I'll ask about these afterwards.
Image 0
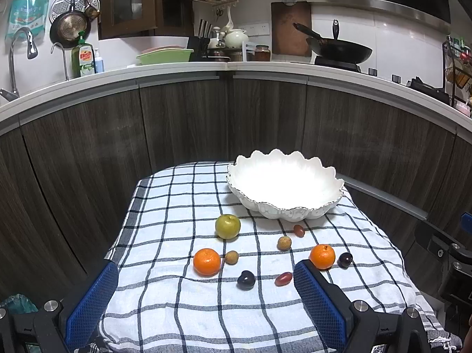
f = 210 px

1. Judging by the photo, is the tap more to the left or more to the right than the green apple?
left
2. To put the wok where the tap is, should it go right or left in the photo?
left
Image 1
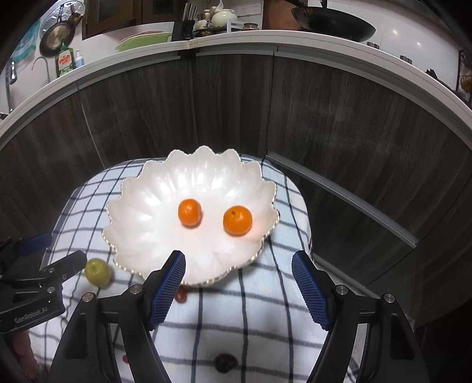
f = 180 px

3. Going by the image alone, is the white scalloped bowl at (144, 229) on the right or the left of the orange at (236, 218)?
left
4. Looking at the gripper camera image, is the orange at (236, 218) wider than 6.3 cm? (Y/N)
N
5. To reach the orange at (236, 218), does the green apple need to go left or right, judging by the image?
right
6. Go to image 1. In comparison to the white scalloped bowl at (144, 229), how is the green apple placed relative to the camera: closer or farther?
closer
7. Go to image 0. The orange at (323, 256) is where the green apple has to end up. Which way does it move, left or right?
right
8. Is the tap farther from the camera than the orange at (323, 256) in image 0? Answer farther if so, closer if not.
farther
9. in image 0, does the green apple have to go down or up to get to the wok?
up
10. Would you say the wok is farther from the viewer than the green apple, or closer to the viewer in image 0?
farther
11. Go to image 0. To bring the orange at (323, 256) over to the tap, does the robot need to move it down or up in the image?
up
